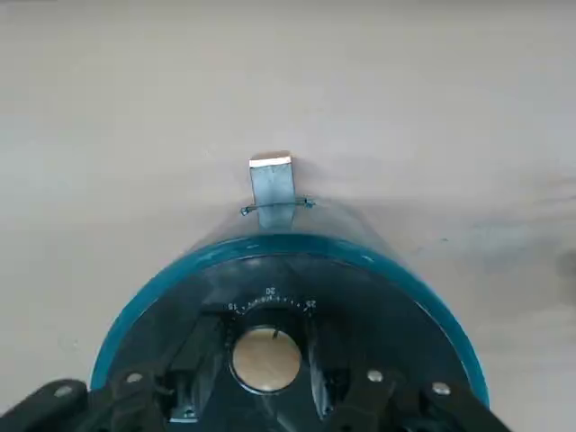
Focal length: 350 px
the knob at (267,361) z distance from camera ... 15.0 cm
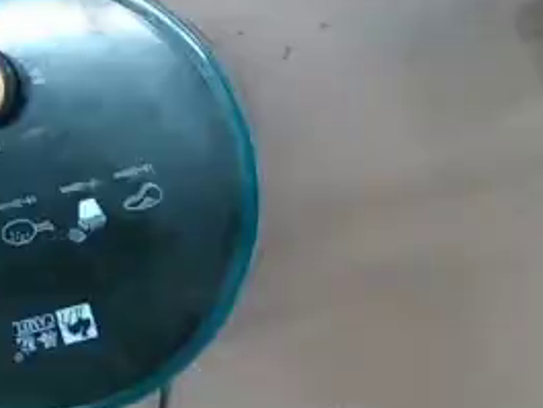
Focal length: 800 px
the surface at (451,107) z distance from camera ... 60.9 cm
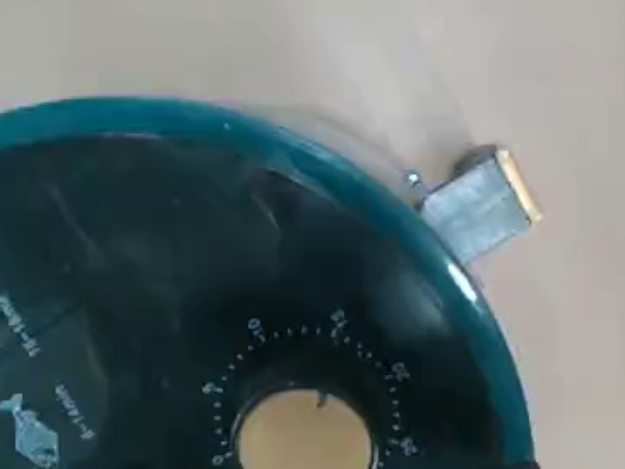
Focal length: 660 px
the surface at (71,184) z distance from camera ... 16.6 cm
